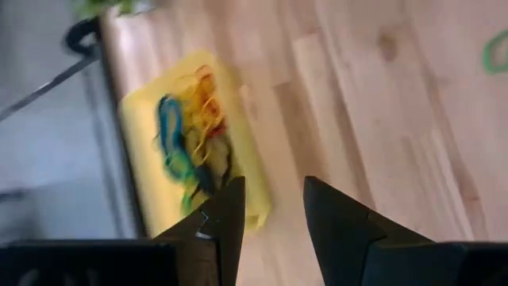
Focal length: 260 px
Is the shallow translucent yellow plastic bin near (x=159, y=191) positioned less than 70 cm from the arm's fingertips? yes
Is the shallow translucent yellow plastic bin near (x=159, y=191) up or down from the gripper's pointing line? down
